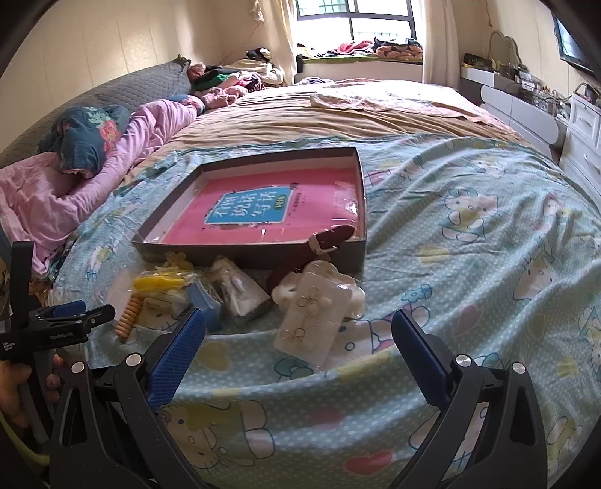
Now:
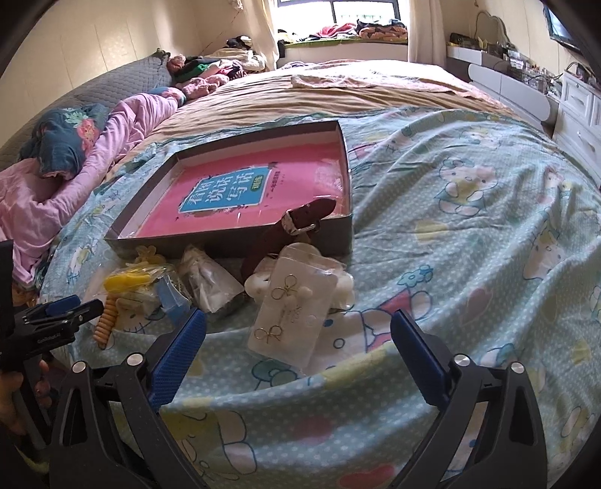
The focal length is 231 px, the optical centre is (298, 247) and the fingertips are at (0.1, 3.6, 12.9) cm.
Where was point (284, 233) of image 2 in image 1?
[310, 252]
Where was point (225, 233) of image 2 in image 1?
[251, 247]
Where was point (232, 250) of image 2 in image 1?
[258, 262]
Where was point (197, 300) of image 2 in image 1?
[227, 304]
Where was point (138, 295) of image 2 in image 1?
[168, 297]
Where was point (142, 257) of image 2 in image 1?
[172, 262]
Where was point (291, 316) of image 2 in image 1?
[312, 321]
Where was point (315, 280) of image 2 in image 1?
[334, 292]
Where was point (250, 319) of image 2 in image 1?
[273, 323]
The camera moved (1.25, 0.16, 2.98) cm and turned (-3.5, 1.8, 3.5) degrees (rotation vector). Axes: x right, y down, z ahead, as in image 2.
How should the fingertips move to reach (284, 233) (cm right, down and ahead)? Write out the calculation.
Match in image 1: (310, 252)
Lens distortion: small
With the camera's turn undone = (310, 252) rotated by (3.5, -1.8, -3.5) degrees = (303, 237)
Parallax in x = 303 - 284 = 19 px
Pixels from centre = 303 - 298 = 5 px
Depth = (focal length · move right - pixels from centre · move ahead) / parallax = (231 · 1.25 - 5 · 2.98) / 19 = (288.75 - 14.9) / 19 = 273.85 / 19 = 14.4 cm
Right of the camera = (x - centre x) · depth / focal length = (284 - 298) · 14.4 / 231 = -0.9 cm
Down from the camera = (y - centre y) · depth / focal length = (233 - 247) · 14.4 / 231 = -0.9 cm
From the fingertips = (right, down, depth) - fingertips = (-0.9, -0.9, 14.4) - (0.1, 3.6, 12.9) = (-1.0, -4.5, 1.5) cm
Is that point where the fingertips would close? no
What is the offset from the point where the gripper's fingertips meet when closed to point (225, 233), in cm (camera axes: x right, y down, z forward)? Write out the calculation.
Match in image 1: (251, 247)
Lens distortion: too large to triangulate
Depth ≈ 18.3 cm
Right of the camera ≈ -6.0 cm
Down from the camera ≈ -1.2 cm
From the fingertips = (right, down, depth) - fingertips = (-6.0, -1.2, 18.3) - (0.1, 3.6, 12.9) = (-6.1, -4.8, 5.4) cm
Is that point where the fingertips would close? no
